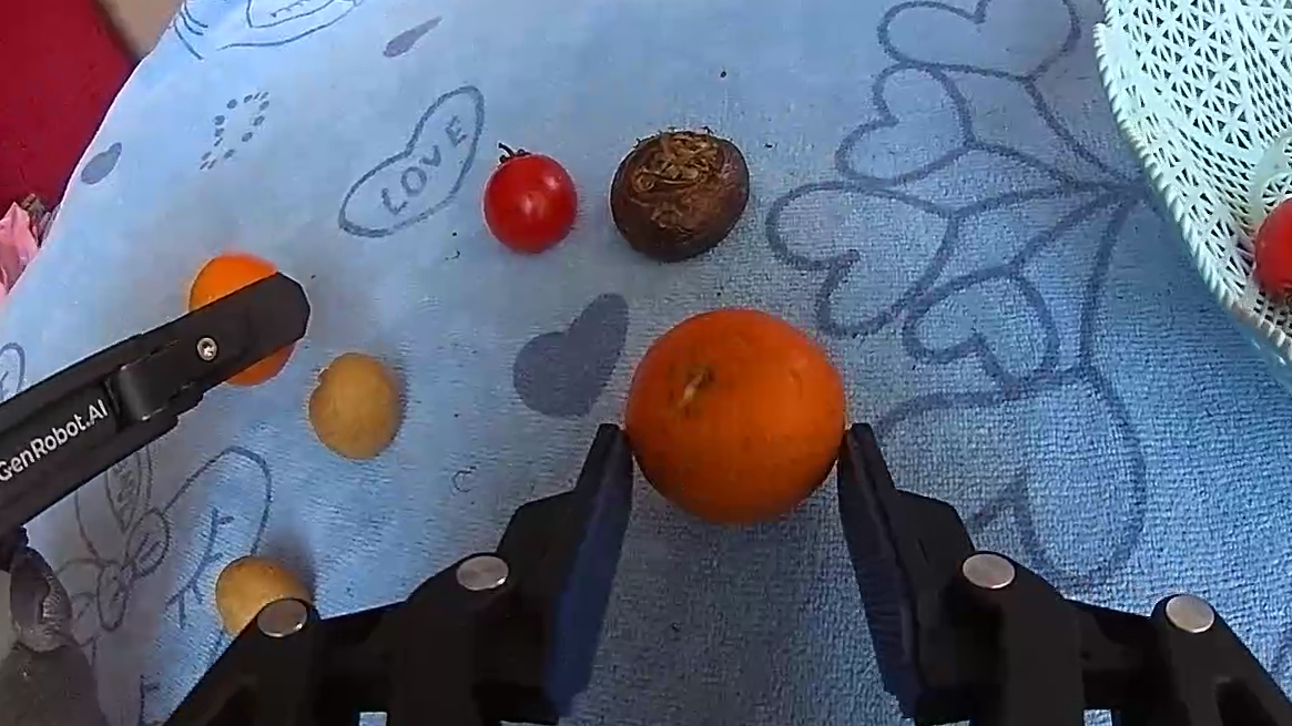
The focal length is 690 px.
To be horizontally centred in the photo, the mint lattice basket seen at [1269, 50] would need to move left.
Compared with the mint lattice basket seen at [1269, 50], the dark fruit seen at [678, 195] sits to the left in the photo.
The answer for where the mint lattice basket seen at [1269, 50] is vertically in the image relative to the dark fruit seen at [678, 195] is up.
